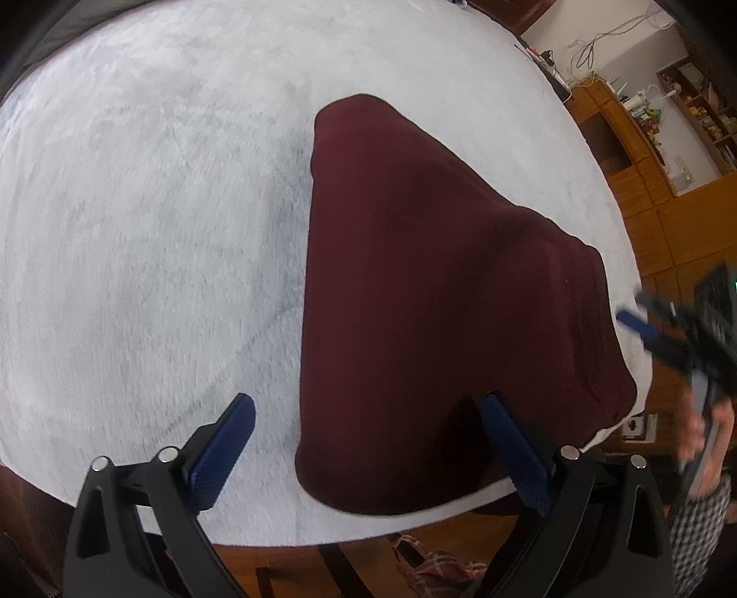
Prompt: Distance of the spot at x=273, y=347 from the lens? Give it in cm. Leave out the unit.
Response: 15.6

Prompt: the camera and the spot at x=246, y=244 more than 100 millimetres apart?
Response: yes

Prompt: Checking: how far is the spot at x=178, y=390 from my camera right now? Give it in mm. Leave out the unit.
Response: 128

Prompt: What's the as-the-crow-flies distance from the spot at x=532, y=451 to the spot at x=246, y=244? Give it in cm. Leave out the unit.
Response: 17.7

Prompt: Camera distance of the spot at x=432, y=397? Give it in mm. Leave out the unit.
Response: 147

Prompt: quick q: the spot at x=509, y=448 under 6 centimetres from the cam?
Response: no

